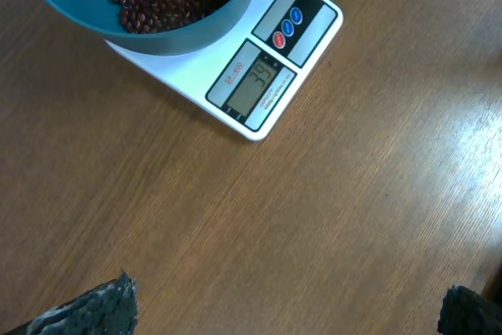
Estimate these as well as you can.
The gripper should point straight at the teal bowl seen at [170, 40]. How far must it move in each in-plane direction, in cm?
left: 8.5 cm, up: 6.1 cm
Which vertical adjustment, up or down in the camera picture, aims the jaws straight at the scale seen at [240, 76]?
up
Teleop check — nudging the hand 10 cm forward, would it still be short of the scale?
yep
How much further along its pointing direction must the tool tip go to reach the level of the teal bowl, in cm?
17.4 cm
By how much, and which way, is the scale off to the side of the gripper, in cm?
left: 4.8 cm
